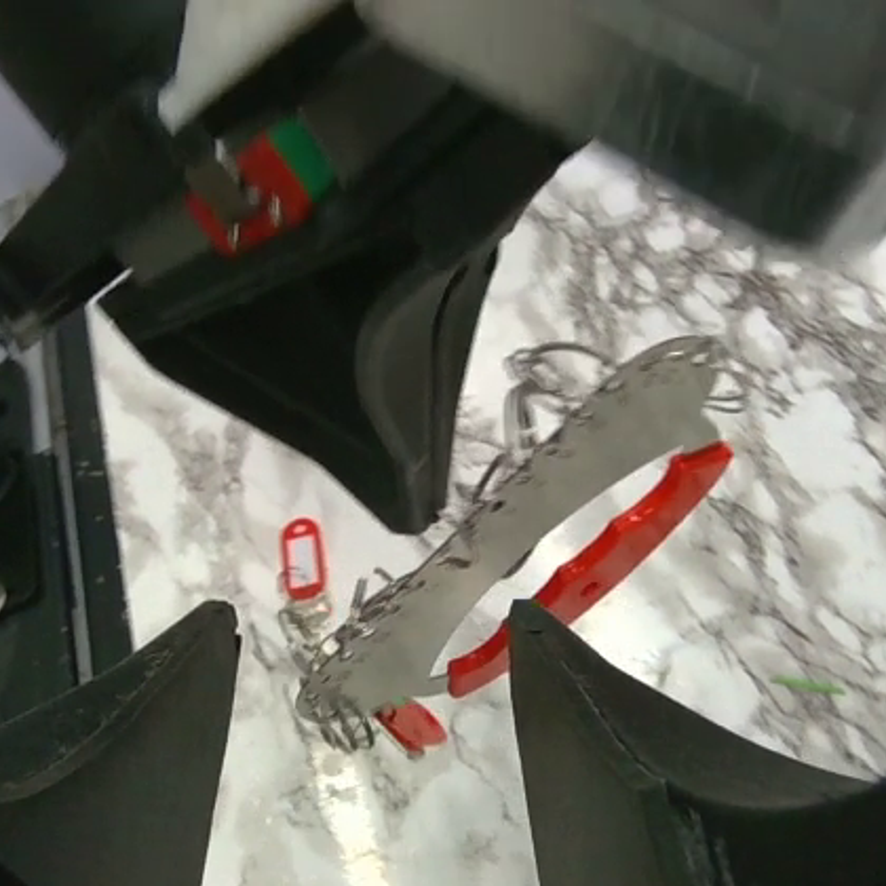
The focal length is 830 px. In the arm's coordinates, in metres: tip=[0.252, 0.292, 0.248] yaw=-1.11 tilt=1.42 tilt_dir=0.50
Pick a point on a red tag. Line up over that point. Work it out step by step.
Red tag: at (300, 538)
Going straight down, the gripper lands at: (529, 839)
Error right in the image ≈ -0.109 m
Error up in the image ≈ 0.158 m
Image right, in the arm's axes = (cos(yaw), sin(yaw)) = (cos(-1.11), sin(-1.11)) = (0.445, -0.896)
Image up, in the arm's axes = (-sin(yaw), cos(yaw)) = (0.896, 0.445)
Move = error right · image right + error up · image up = -0.109 · (0.445, -0.896) + 0.158 · (0.896, 0.445) = (0.093, 0.168) m
New position = tip + move = (0.252, 0.292) + (0.093, 0.168) = (0.345, 0.460) m
Length of the move = √(0.093² + 0.168²) = 0.192 m
Lined up already (within 0.02 m)? 0.192 ≥ 0.02, so no
